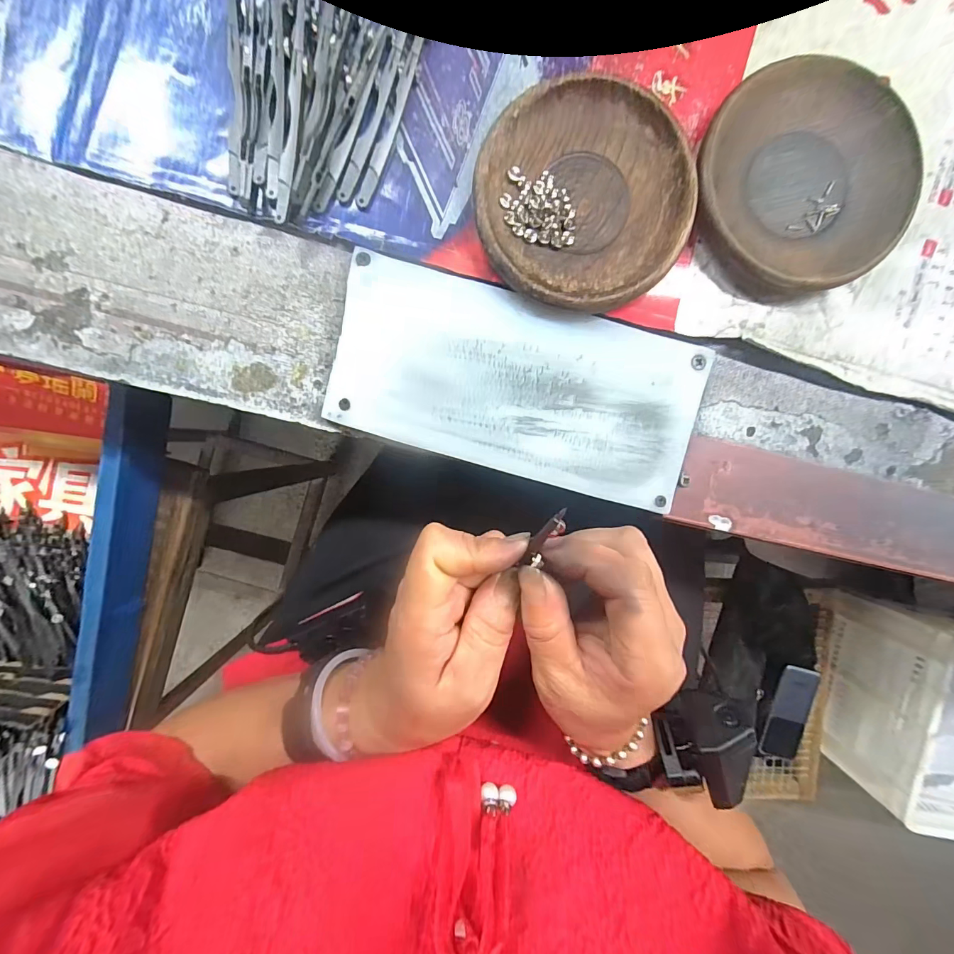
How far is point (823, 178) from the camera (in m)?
0.21
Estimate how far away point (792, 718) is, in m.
0.55
